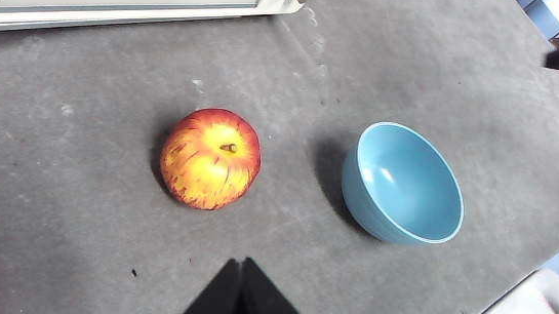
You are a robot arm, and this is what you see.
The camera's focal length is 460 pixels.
the bowl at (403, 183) vs the apple closer to fingers - The apple
